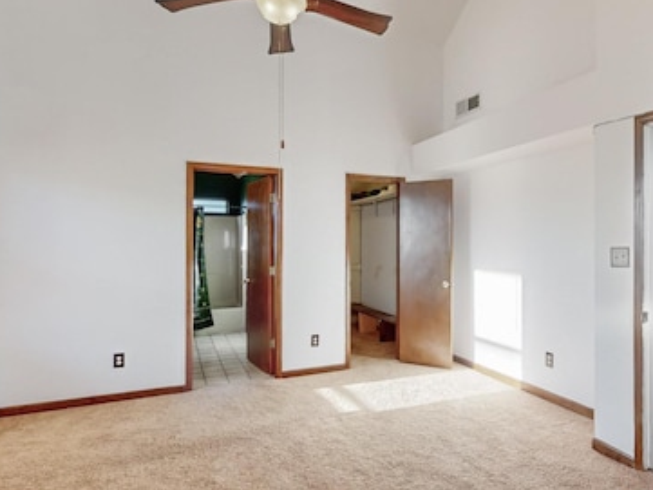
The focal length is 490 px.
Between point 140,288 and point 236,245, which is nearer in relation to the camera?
point 140,288

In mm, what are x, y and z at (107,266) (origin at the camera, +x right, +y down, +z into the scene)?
(-1847, 183, 4494)

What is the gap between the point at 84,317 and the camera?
4.43 meters

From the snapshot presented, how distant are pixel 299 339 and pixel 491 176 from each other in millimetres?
2561

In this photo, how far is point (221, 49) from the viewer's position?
4.78 meters

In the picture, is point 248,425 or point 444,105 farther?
point 444,105

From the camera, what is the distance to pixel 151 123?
4.58m

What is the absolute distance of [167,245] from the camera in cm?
466

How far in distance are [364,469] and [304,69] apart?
380 cm

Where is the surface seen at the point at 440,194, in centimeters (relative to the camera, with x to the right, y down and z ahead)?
(125, -55, 517)

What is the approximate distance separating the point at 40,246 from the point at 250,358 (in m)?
2.41

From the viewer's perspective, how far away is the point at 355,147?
17.4ft

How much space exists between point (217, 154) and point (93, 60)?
124 cm

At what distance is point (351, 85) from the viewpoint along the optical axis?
524 centimetres

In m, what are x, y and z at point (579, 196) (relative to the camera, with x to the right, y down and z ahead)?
(2.01, -0.39, 3.66)

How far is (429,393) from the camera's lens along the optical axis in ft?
14.3

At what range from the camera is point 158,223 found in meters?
4.62

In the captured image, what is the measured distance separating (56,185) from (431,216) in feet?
11.4

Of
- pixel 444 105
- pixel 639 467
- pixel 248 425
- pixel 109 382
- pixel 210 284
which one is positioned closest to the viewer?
pixel 639 467

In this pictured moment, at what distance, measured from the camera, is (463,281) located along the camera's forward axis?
207 inches

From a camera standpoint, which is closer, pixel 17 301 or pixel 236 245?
pixel 17 301

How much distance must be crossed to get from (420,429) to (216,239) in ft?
17.9

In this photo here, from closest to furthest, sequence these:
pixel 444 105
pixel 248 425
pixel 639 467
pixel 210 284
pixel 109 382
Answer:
pixel 639 467
pixel 248 425
pixel 109 382
pixel 444 105
pixel 210 284
